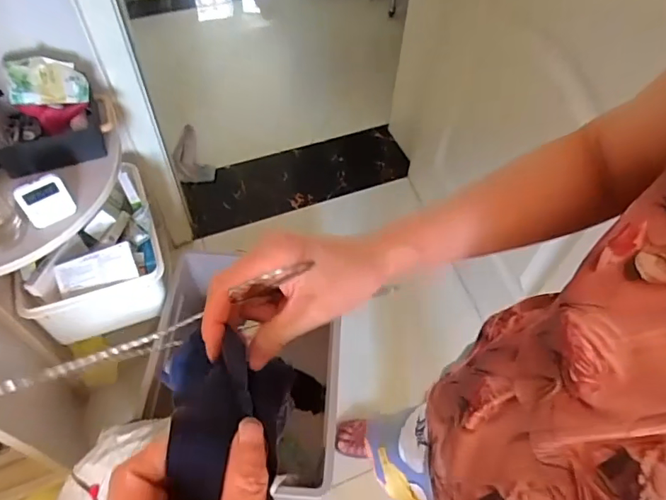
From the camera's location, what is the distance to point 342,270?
329 millimetres

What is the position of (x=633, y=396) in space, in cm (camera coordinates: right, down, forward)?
(13.4, 6.5, 22.7)

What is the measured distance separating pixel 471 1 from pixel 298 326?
3.929 feet

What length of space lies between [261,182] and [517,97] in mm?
841

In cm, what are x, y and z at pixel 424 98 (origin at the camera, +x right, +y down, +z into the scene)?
(27.7, -45.9, 150.1)

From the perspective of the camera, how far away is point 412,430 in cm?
51.6

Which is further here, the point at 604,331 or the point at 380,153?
the point at 380,153

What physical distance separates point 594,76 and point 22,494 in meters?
1.748

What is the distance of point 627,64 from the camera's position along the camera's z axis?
1388 mm

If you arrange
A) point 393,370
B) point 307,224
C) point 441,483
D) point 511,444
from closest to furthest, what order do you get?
point 511,444 < point 441,483 < point 393,370 < point 307,224

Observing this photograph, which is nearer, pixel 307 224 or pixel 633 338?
pixel 633 338

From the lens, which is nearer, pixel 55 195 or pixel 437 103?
pixel 55 195

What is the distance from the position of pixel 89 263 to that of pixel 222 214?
2.298 feet

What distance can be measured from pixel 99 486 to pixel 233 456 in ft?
2.449

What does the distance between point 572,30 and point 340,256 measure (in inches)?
51.06

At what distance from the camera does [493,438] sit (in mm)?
368

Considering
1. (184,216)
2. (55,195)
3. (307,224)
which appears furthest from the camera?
(307,224)

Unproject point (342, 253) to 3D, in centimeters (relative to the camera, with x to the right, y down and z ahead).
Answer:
(0.6, 0.2, 33.2)

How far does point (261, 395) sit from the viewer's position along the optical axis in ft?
1.200

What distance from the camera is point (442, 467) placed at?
0.422m

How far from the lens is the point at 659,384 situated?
0.719 feet

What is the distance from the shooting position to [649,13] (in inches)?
49.67

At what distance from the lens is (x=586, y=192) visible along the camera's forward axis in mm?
360
